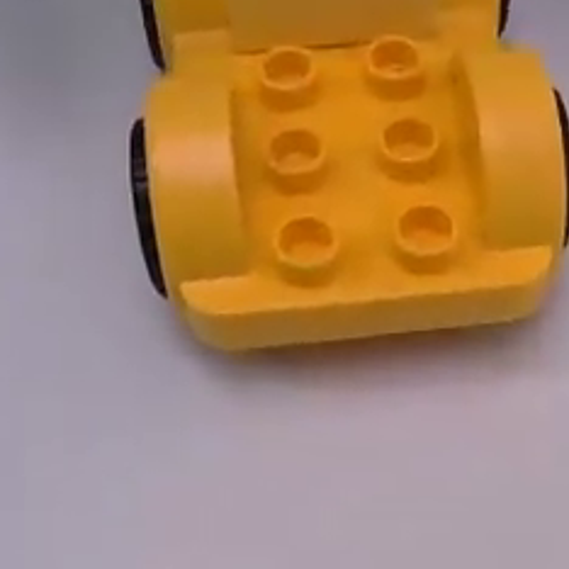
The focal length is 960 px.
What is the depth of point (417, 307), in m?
0.130
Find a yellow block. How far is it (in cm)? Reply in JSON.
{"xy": [351, 190], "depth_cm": 13.4}
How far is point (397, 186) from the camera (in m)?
0.135
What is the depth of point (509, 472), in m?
0.138
